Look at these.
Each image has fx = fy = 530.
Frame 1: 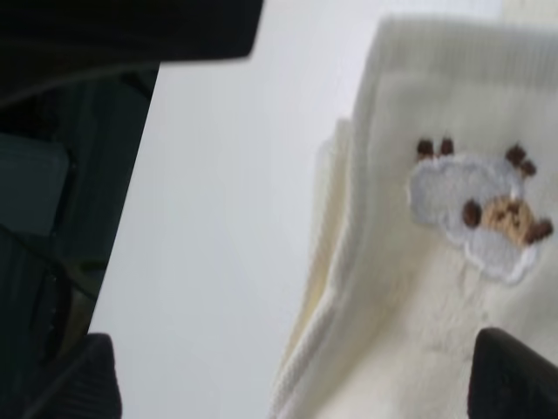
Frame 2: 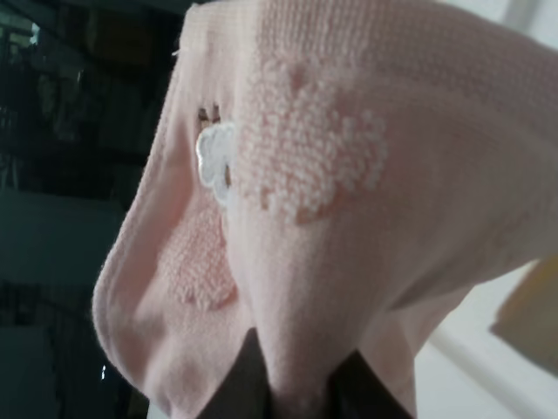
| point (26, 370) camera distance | 248.0cm |
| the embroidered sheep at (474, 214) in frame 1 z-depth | 14.0cm |
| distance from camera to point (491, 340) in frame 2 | 27.3cm |
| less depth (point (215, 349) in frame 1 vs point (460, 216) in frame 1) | Point (460, 216) in frame 1 |
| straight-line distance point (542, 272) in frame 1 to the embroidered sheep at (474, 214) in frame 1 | 2.2cm |
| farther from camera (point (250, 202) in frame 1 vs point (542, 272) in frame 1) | Point (250, 202) in frame 1 |
